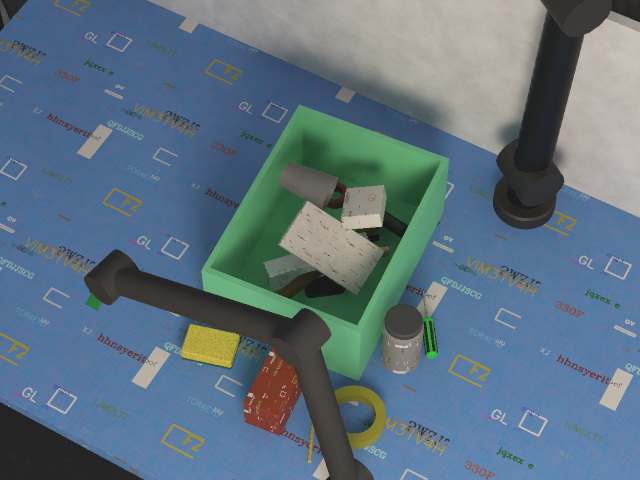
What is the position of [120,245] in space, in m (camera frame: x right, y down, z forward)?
(-0.373, 0.010, 2.954)

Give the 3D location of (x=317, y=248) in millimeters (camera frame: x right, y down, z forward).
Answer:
(-4, 15, 2820)

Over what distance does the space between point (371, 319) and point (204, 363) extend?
1.065 ft

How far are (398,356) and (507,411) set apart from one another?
21.6 centimetres

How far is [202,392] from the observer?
2.783m

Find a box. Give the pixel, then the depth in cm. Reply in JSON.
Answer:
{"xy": [272, 395], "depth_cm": 269.7}

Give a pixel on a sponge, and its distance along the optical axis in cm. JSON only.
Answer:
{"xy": [210, 346], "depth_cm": 280.2}

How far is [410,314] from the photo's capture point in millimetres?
2716

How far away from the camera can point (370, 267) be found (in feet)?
9.293

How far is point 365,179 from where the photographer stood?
300.3 centimetres

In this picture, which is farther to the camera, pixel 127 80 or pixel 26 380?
pixel 127 80

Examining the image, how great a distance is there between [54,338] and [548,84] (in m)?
0.986

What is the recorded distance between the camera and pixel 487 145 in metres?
3.066

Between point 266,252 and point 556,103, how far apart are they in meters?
0.615

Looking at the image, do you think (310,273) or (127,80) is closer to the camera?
(310,273)

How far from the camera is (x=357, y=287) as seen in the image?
2.830m

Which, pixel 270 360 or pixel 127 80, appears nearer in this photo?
pixel 270 360

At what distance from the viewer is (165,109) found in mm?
3132

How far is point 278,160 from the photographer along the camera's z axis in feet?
9.471
